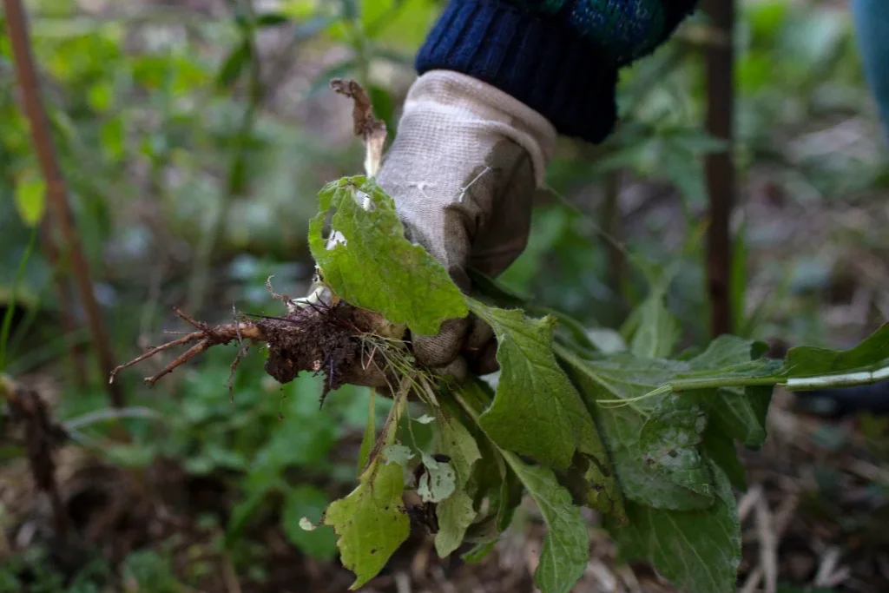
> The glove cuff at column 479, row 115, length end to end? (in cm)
9.0 cm
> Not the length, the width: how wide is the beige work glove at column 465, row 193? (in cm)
8.8 cm
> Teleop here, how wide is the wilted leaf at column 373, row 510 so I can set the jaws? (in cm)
4.1 cm
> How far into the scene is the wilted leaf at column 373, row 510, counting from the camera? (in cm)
60.3 cm
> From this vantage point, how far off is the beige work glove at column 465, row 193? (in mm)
635 mm
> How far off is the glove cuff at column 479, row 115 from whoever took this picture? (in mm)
661 mm
